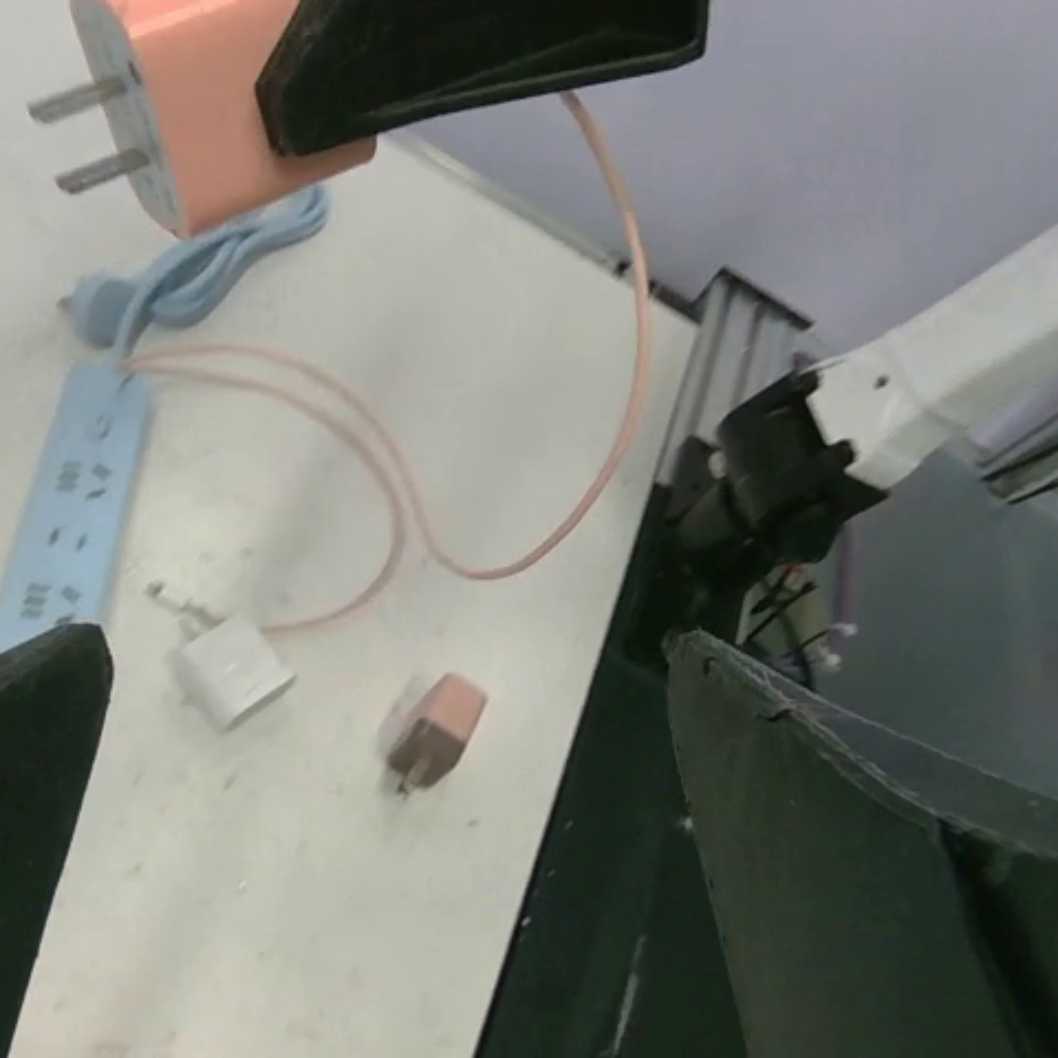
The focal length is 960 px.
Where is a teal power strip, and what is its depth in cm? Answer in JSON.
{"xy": [62, 560], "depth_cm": 44.7}
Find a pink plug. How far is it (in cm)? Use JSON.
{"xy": [179, 54], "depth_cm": 14.9}
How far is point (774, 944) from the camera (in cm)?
10.3
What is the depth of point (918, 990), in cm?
7.3
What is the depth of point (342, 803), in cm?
46.6
